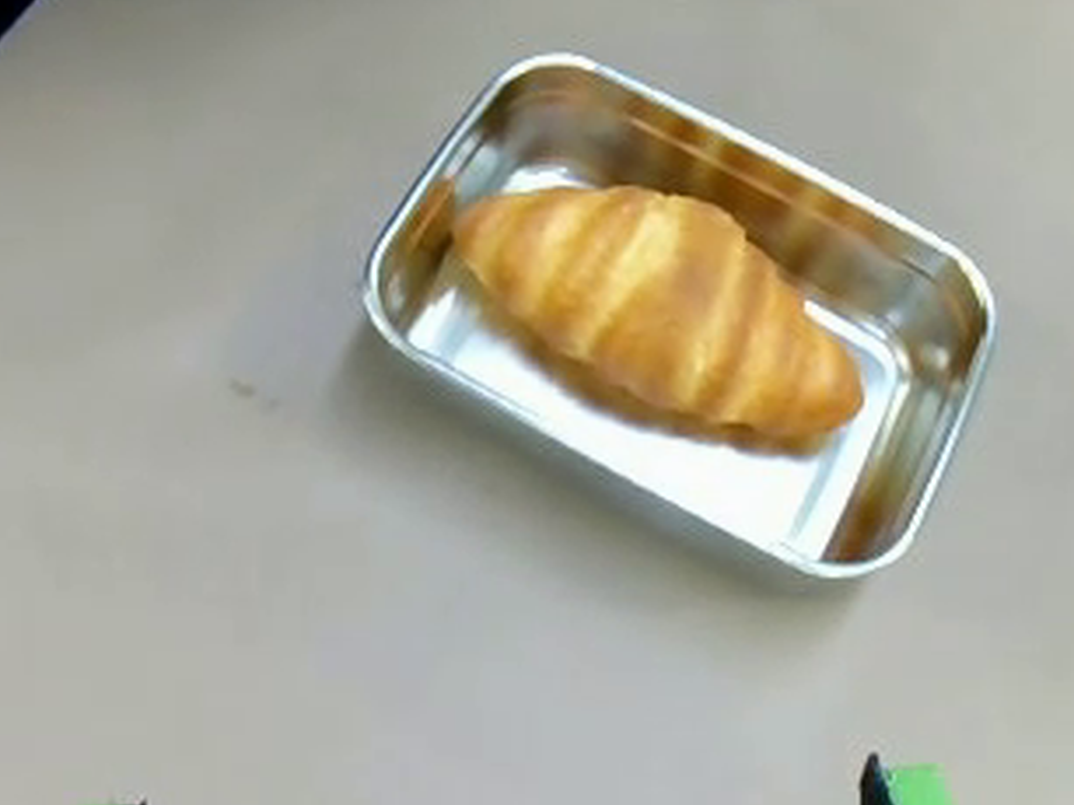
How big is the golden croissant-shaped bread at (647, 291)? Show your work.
True span ≈ 14.5 cm
Edges: (471, 206), (859, 393)
Span in pixels = √((859 − 471)² + (393 − 206)²) = 431 px
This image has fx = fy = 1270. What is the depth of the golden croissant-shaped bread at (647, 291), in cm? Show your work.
Depth = focal length × true span ÷ span in pixels = 1270 × 14.5 ÷ 431 = 42.7 cm
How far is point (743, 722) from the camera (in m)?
0.395
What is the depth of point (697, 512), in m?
0.382
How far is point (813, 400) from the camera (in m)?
0.411
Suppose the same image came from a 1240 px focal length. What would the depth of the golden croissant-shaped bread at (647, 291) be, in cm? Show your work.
Depth = focal length × true span ÷ span in pixels = 1240 × 14.5 ÷ 431 = 41.7 cm
